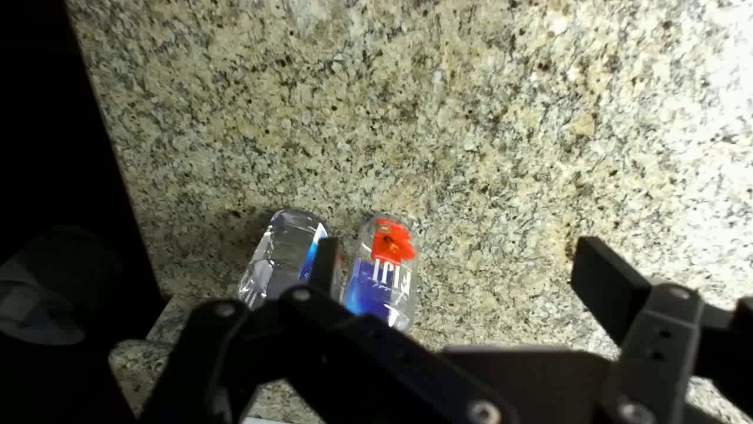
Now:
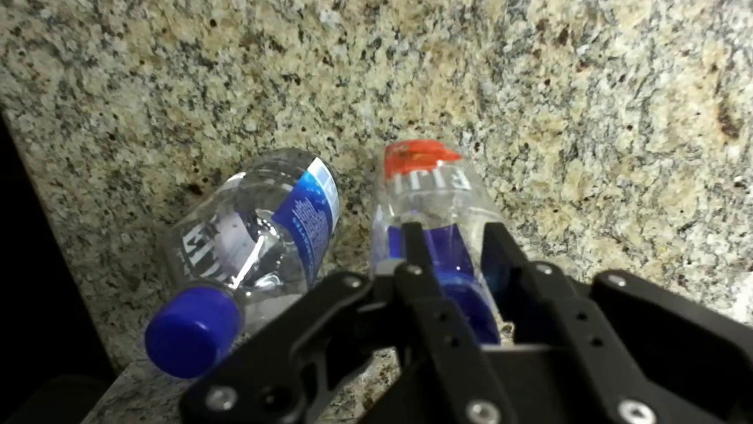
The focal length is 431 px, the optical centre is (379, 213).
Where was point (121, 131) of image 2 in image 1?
[193, 173]
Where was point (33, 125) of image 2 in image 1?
[133, 157]
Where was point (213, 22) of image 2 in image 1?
[267, 131]
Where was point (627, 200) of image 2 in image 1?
[504, 276]
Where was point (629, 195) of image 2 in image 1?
[505, 274]
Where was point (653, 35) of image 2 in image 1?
[537, 201]
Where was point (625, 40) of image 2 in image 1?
[520, 200]
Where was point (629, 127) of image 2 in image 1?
[513, 242]
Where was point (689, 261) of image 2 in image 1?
[533, 313]
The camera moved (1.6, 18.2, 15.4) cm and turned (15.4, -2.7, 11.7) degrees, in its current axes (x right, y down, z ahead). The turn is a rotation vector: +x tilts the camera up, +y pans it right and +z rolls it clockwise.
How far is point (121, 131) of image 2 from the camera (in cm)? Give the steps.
Match in image 1: (193, 173)
Lens distortion: small
With the camera's turn undone = (193, 173) rotated by (-15.4, 2.7, -11.7) degrees = (220, 326)
Disparity in y = 326 - 131 = 195 px
Pixels from centre = 326 - 213 = 113 px
Depth = (focal length * move down - pixels from centre * move ahead) / disparity = (431 * 18.2 - 113 * 15.4) / 195 = (7844.2 - 1740.2) / 195 = 6104 / 195 = 31.3 cm
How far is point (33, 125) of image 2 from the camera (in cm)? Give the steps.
Match in image 1: (133, 157)
Lens distortion: small
With the camera's turn undone = (133, 157) rotated by (-15.4, 2.7, -11.7) degrees = (161, 322)
Disparity in y = 322 - 125 = 197 px
Pixels from centre = 322 - 213 = 109 px
Depth = (focal length * move down - pixels from centre * move ahead) / disparity = (431 * 18.2 - 109 * 15.4) / 197 = (7844.2 - 1678.6) / 197 = 6165.6 / 197 = 31.3 cm
